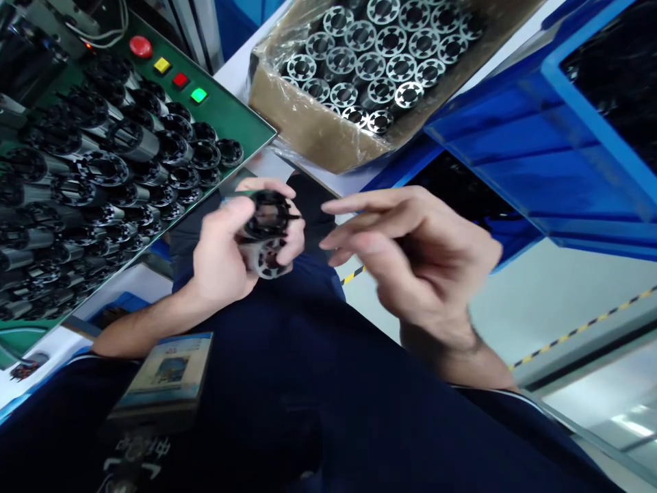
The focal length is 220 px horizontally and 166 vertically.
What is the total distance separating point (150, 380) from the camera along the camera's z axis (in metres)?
0.15

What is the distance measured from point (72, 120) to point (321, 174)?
42.6 centimetres

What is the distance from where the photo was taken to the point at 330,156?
1.363ft

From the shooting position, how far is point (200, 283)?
13.9cm

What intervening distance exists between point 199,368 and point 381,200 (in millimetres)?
236

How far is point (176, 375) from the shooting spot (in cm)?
15.8

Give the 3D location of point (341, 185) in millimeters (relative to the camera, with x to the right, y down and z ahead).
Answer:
(24, -184, 524)

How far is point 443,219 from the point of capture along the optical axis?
143 millimetres

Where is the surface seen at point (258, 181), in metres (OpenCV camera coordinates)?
(-0.053, -0.068, 0.162)

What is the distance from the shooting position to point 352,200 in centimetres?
15.8

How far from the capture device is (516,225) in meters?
0.59

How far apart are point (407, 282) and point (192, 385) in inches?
7.64

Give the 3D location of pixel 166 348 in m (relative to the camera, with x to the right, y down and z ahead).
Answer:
(-0.165, 0.144, 0.188)

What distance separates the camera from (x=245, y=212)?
126 millimetres

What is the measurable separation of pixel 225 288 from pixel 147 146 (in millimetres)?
233

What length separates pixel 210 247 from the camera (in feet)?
0.40
